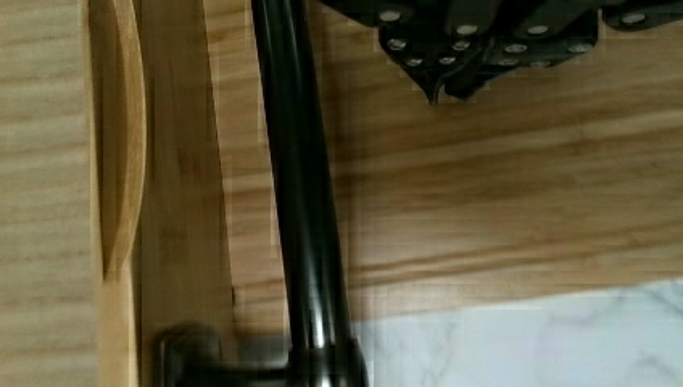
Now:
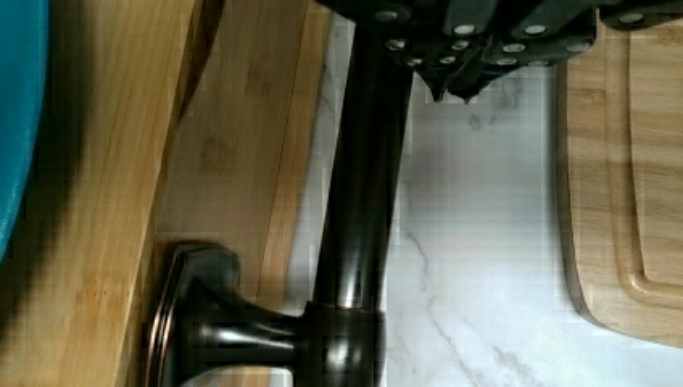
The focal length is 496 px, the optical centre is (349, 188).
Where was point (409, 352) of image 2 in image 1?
out of view
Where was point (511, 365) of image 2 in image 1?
out of view
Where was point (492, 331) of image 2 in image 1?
out of view
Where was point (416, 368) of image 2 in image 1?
out of view
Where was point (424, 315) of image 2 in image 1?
out of view
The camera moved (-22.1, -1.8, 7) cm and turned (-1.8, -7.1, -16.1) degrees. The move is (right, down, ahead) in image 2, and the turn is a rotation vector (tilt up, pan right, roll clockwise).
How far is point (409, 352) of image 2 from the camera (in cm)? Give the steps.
Match in image 1: out of view, so can't triangulate
Depth ~ 20.7 cm
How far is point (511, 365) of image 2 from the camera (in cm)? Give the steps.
Match in image 1: out of view, so can't triangulate
Depth ~ 19.9 cm
